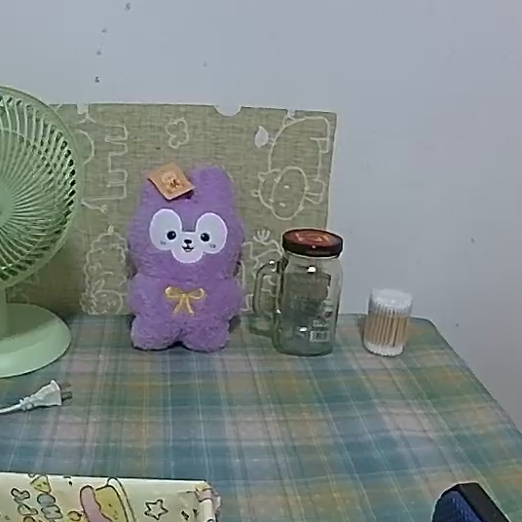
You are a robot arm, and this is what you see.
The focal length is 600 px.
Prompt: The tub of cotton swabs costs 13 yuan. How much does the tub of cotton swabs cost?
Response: The tub of cotton swabs costs 13 yuan.

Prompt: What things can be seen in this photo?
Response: There is a green fan, a purple plush toy, a glass jar with a handle, a tub of cotton swabs, a white plug and a patterned board on a checked table.

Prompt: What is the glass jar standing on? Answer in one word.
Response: Table

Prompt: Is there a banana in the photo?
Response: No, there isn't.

Prompt: Let me know the depth of the purple plush toy at pixel (183, 269). [cm] Number only.
Response: 69.3

Prompt: Grasp planning: width of the purple plush toy at pixel (183, 269), in cm? Number only.
Response: 13.5

